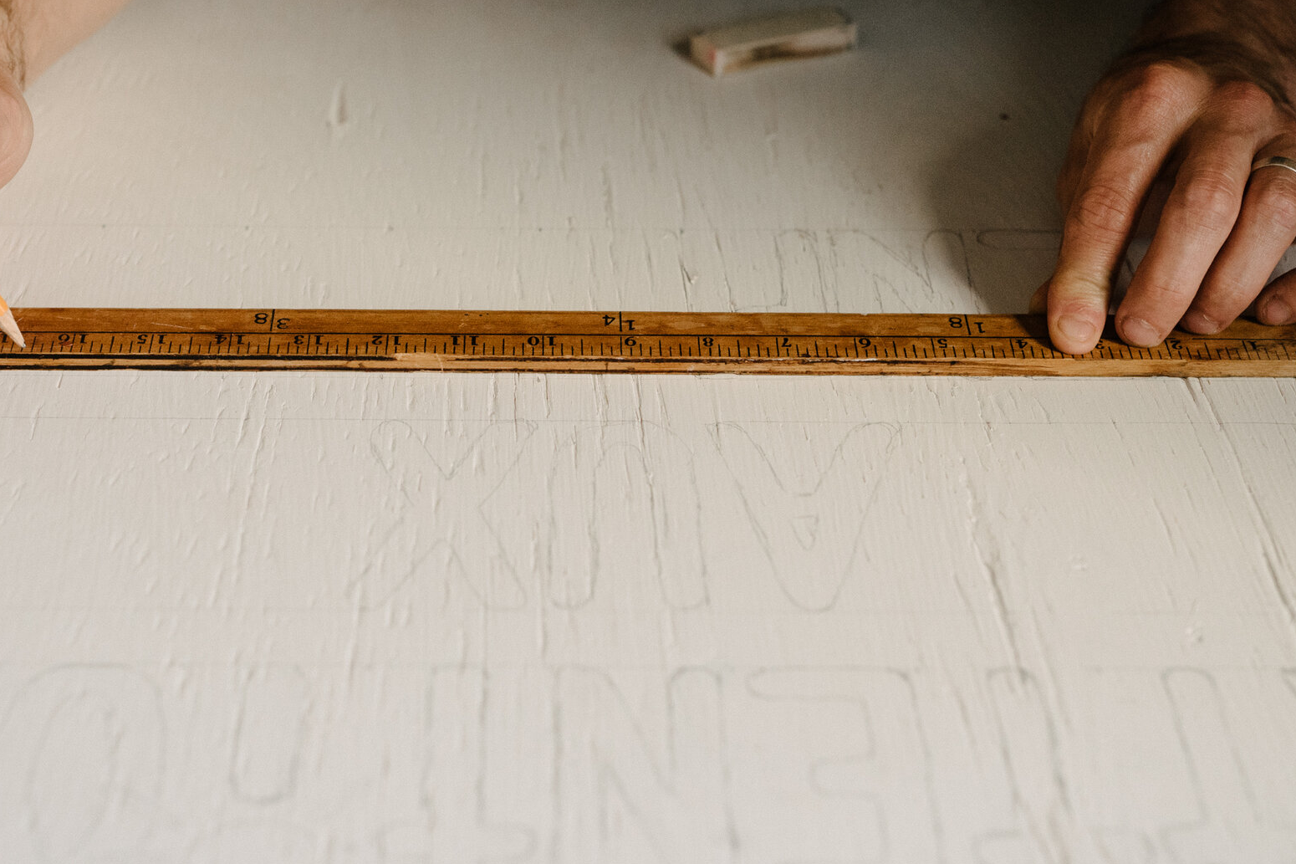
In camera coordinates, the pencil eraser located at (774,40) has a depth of 577 millimeters.
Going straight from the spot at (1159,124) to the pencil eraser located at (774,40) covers 148 millimeters.
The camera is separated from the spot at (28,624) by 393 millimeters.
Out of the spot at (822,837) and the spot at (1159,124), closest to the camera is the spot at (822,837).
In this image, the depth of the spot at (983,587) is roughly 404 millimeters.
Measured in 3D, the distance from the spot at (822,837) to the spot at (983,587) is 85 millimeters.
